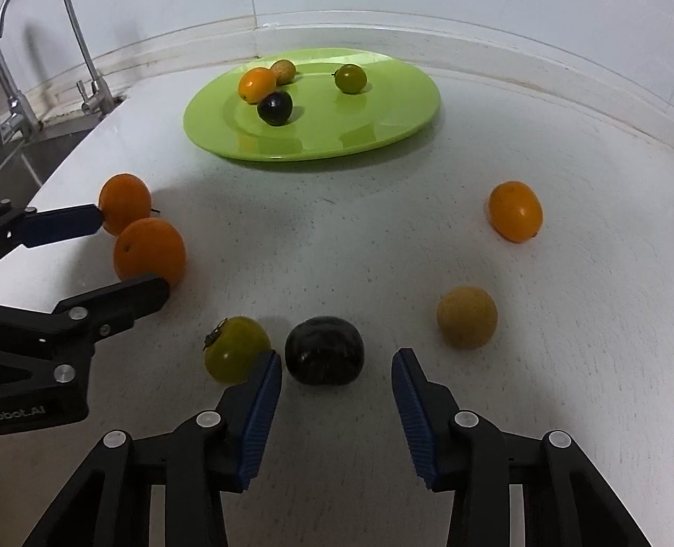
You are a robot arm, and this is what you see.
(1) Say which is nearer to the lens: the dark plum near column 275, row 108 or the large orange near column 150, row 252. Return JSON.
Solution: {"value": "large orange"}
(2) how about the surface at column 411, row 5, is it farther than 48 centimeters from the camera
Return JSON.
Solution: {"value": false}
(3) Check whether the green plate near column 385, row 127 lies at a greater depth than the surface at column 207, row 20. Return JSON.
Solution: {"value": false}
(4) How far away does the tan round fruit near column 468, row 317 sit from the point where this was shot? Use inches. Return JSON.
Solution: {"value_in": 4.9}
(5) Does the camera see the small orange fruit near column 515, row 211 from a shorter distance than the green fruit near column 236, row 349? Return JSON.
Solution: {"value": false}
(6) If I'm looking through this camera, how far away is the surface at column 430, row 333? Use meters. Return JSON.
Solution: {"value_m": 0.144}
